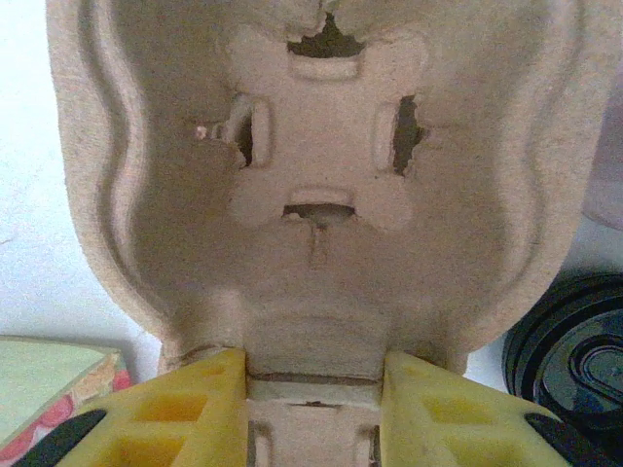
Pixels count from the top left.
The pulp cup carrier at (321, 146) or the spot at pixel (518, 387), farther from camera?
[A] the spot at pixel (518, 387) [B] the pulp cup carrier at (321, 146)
A
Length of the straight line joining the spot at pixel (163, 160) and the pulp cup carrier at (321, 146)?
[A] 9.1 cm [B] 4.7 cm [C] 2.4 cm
B
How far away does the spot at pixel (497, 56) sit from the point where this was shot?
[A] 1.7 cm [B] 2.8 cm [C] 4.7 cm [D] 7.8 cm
D
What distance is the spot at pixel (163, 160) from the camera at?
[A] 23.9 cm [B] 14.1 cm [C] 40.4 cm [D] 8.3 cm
D
